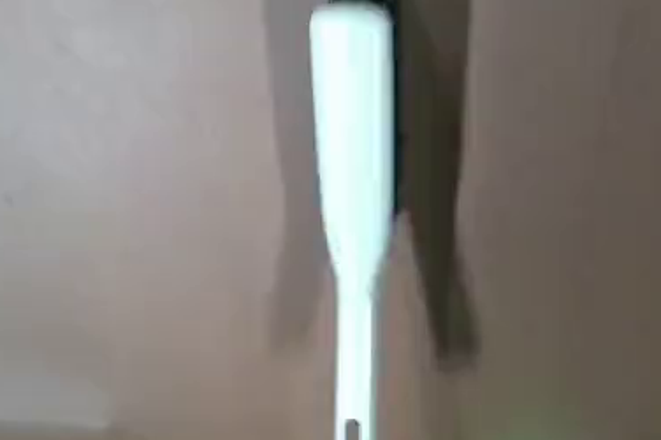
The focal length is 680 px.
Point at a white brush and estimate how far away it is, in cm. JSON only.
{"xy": [352, 25], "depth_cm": 31.3}
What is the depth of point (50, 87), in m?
0.41
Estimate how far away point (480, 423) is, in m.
0.51
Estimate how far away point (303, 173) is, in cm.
41.5
